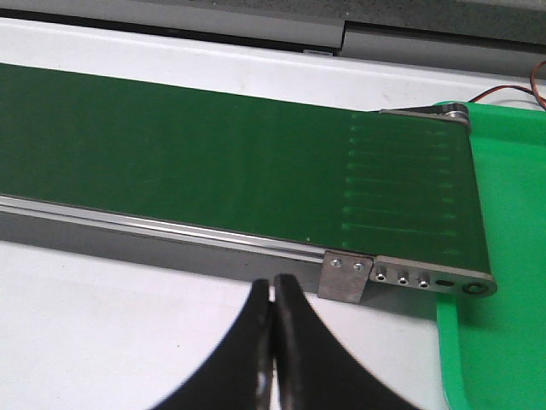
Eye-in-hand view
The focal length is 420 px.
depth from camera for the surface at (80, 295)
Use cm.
34.1cm

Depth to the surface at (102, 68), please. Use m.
0.525m

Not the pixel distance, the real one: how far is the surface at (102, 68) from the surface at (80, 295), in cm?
30.5cm

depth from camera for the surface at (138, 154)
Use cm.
34.1cm

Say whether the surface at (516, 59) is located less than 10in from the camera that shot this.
no

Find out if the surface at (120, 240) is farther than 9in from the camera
yes

